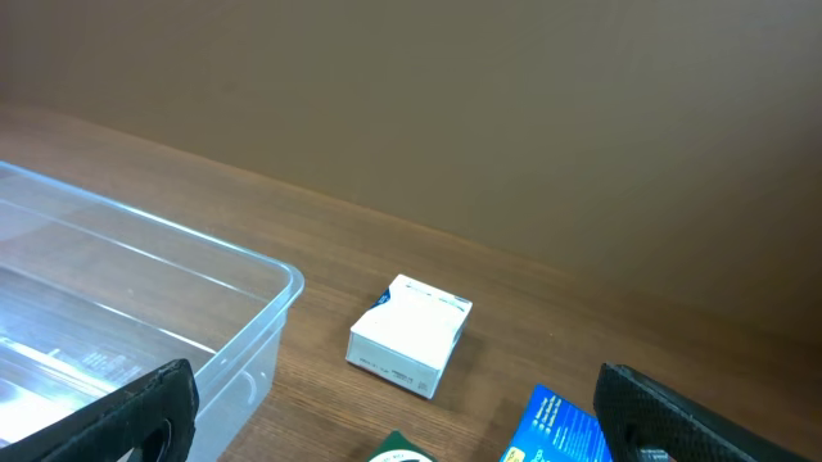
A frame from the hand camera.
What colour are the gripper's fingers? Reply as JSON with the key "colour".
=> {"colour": "black"}
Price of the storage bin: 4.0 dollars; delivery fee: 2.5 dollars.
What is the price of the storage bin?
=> The storage bin costs 4.0 dollars.
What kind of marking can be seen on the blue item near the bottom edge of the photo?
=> It has lines of small, light-coloured print on it.
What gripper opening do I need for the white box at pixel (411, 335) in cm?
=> 8.0 cm.
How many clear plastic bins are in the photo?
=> There is one clear plastic bin.
